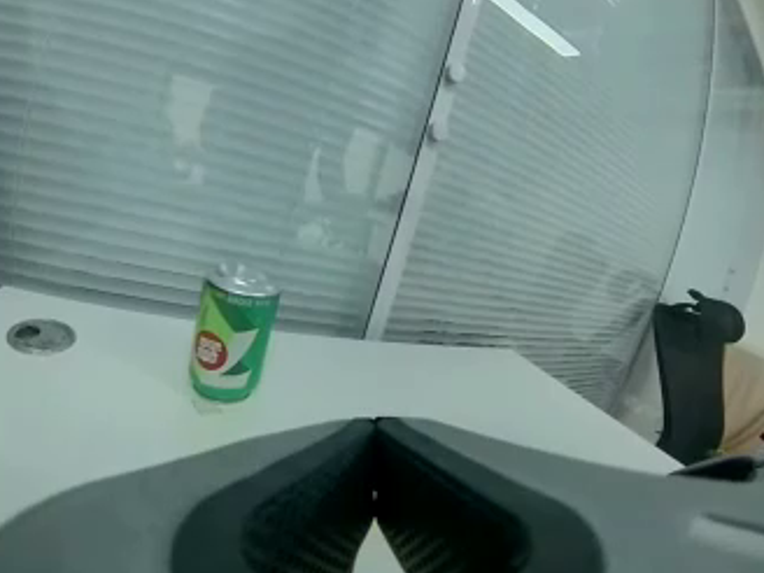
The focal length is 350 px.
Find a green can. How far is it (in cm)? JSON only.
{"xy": [241, 301], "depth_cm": 25.7}
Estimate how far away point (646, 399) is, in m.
1.110
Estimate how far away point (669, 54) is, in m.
0.770
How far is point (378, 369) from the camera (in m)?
0.433
